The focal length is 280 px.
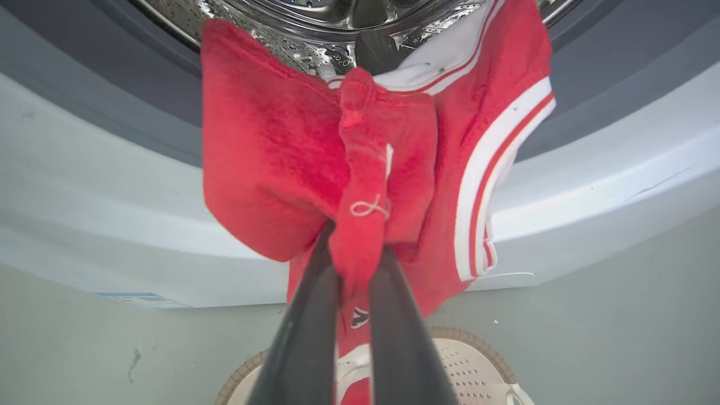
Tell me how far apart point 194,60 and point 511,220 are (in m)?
0.259

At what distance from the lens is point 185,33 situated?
0.179 meters

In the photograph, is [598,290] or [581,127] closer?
[581,127]

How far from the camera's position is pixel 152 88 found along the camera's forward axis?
0.132 meters

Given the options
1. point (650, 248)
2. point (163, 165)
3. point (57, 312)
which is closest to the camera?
point (163, 165)

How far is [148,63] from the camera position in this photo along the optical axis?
140mm

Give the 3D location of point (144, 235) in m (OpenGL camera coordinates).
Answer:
(-0.153, -0.029, -0.194)

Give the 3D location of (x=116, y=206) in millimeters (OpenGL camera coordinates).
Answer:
(-162, -7, -181)

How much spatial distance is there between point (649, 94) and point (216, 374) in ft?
1.702

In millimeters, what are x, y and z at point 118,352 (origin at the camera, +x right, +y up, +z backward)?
(-348, -228, -385)

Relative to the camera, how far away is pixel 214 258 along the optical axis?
0.227 m

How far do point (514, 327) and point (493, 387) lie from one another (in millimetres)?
193

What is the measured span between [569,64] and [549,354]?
453 millimetres

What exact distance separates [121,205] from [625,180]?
1.125ft

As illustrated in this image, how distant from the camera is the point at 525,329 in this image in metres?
0.441

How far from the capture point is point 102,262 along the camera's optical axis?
0.757 ft

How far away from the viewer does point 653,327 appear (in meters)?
0.446

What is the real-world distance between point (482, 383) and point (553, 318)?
245 millimetres

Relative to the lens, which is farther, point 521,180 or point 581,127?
point 521,180

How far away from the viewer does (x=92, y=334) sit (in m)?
0.394

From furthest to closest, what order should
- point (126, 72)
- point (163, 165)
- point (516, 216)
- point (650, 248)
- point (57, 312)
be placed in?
point (650, 248) → point (57, 312) → point (516, 216) → point (163, 165) → point (126, 72)

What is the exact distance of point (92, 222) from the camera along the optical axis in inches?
6.94

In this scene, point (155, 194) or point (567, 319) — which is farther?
point (567, 319)
